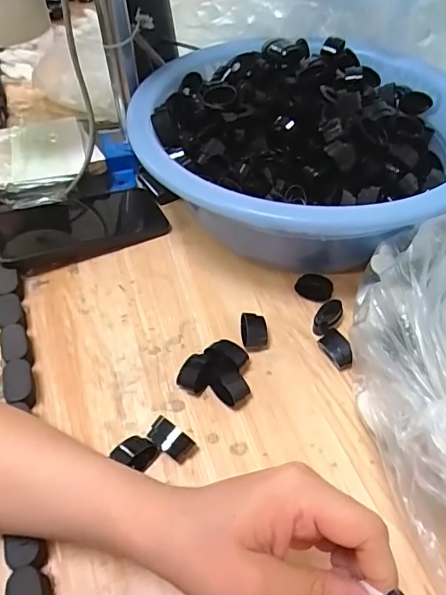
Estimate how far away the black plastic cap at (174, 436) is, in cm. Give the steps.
Endpoints: (151, 425), (190, 454)
True size ≈ 3.4 cm
Size in pixels = √((190 - 151)² + (454 - 425)²) = 49 px
Focal length ≈ 480 px
Distance from the camera = focal length × true size / size in pixels = 480 × 3.4 / 49 = 33.3 cm
